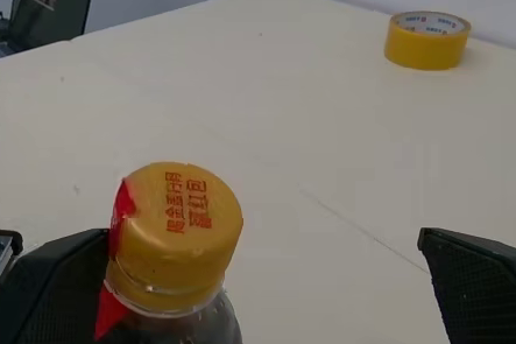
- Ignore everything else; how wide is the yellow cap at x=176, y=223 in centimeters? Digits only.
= 2.7
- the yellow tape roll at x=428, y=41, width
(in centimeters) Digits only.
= 8.0
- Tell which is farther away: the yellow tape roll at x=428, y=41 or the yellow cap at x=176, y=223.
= yellow tape roll
